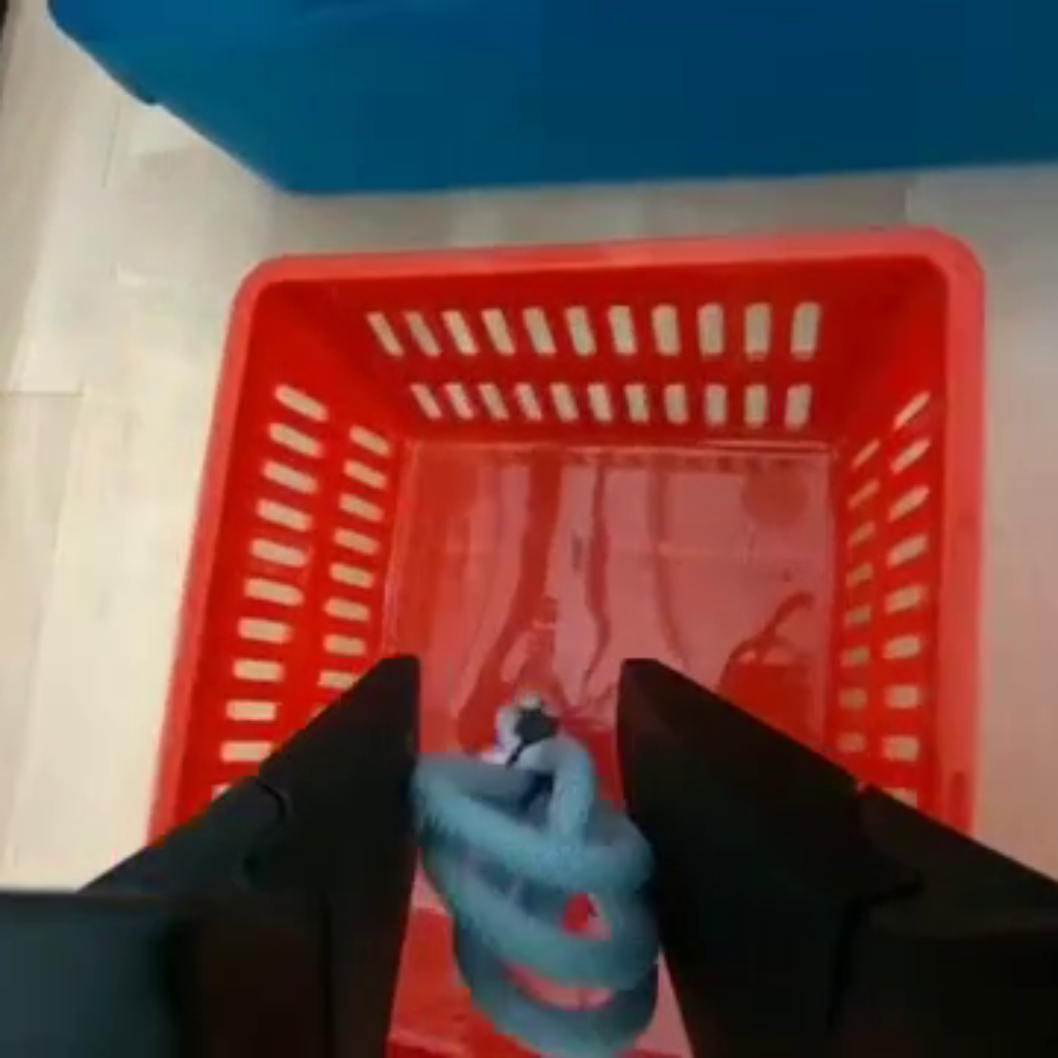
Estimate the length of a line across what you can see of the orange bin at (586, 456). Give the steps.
Real size ≈ 11.4 cm
Edges: (197, 531), (976, 528)
Size in pixels = sqrt((976 - 197)^2 + (531 - 528)^2) = 779 px
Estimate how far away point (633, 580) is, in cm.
18.6
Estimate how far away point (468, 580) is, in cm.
19.7
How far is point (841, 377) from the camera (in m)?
0.156
